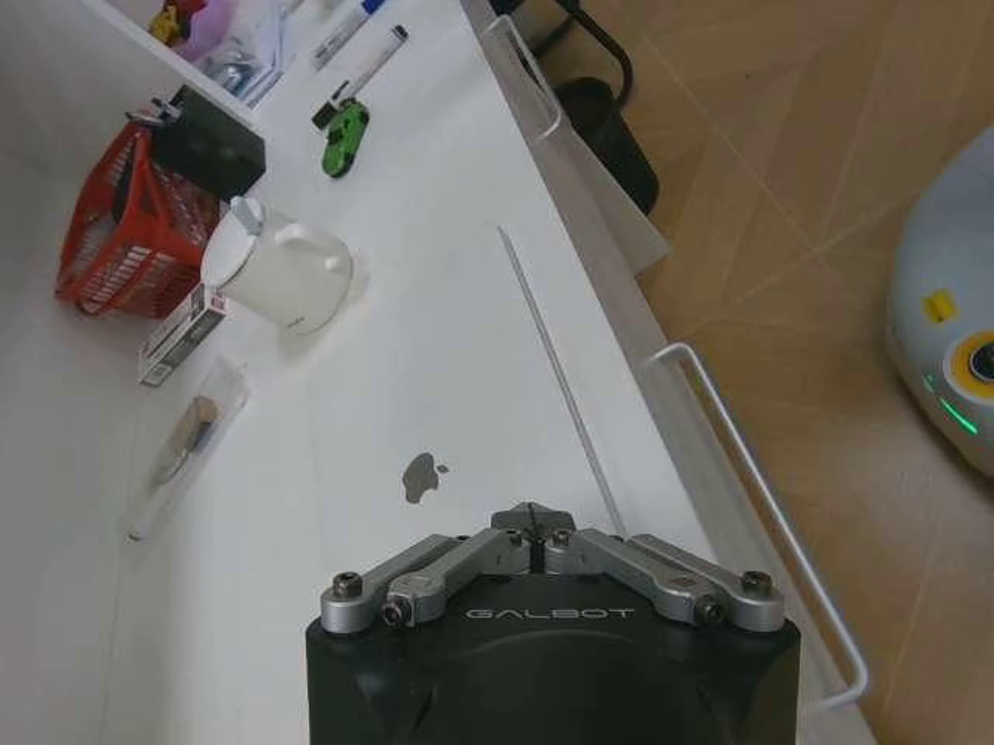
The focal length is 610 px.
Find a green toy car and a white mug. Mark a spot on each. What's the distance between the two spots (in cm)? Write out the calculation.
Green toy car: pixel (344, 137), depth: about 61.4 cm
White mug: pixel (291, 270), depth: about 50.0 cm
Offset across the image: about 15.6 cm
Depth offset = 61.4 - 50.0 = 11.4 cm
Total distance = sqrt(offset across the image^2 + depth offset^2) = sqrt(15.6^2 + 11.4^2) = 19.3 cm
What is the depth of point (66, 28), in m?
0.70
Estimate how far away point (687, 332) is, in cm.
121.9
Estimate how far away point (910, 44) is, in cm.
117.2
